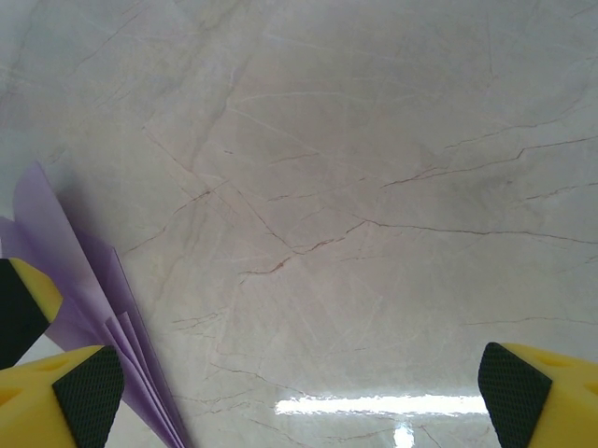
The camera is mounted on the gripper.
Find the left/right offset of the paper at (x=98, y=313) relative to the tips of the gripper.
A) right 12.1 centimeters
B) left 12.1 centimeters
Answer: B
What is the depth gap between the gripper fingertips and the paper at (x=98, y=313), along the approach direction only?
A) 3.1 centimeters
B) 1.7 centimeters
C) 10.6 centimeters
D) 5.7 centimeters
Answer: C
